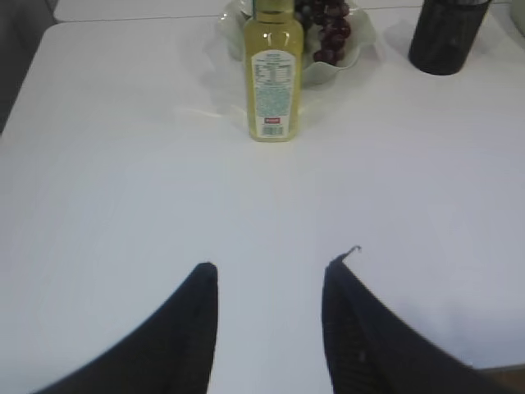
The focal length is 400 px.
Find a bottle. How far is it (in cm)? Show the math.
Position in the image: (272, 79)
Edge pixels: (244, 71), (301, 71)
Size in pixels = 301 − 244 = 57 px
Real size ≈ 5.9 cm
Depth = focal length × real size ÷ size in pixels = 400 × 5.9 ÷ 57 = 41.4 cm
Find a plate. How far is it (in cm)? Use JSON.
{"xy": [354, 36], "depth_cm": 55.4}
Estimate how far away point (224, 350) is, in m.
0.337
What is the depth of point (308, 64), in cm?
58.1
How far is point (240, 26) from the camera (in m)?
0.578
